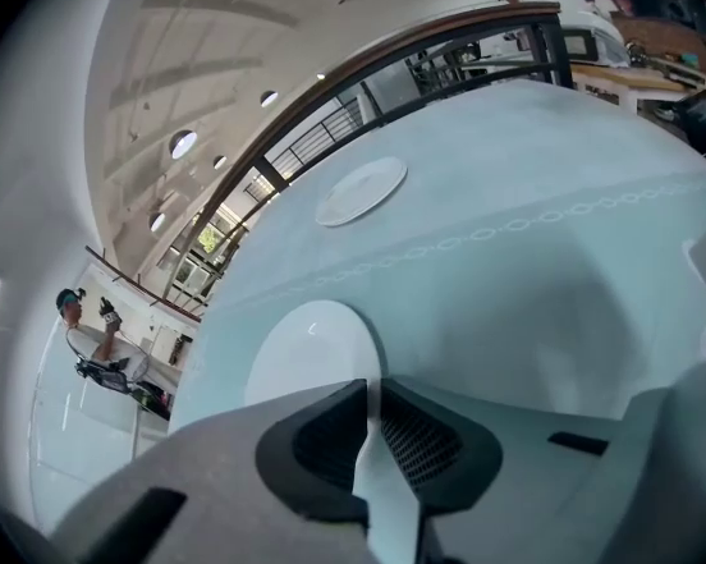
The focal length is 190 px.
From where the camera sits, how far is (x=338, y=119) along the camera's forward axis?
479.9 cm

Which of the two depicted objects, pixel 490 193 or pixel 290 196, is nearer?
pixel 490 193

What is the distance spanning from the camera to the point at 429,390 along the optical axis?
0.089 m

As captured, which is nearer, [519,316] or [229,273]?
[519,316]

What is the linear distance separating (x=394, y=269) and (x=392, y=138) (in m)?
0.375

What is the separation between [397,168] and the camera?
0.787 ft

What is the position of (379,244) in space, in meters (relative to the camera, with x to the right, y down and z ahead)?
(0.024, -0.035, 0.179)

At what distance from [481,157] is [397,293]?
0.181 meters

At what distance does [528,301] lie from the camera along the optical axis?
3.14 inches

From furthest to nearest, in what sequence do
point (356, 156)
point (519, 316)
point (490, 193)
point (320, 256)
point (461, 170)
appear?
point (356, 156) → point (320, 256) → point (461, 170) → point (490, 193) → point (519, 316)

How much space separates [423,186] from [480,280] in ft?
0.452

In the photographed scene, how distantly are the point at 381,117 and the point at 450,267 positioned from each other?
0.749 metres

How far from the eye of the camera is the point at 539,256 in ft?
0.281

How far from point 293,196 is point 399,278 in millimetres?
522

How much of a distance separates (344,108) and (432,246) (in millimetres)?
6562

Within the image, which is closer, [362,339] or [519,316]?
[519,316]

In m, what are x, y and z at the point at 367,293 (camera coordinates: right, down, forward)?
(0.012, 0.009, 0.154)

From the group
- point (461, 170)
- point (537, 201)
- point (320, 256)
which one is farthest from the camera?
point (320, 256)

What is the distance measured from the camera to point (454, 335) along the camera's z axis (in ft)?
0.317

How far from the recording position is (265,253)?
37.9 centimetres

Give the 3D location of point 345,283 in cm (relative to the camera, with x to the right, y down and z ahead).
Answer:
(-0.7, 0.1, 17.7)

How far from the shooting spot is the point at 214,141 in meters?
4.559

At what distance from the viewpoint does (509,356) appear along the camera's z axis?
74 mm
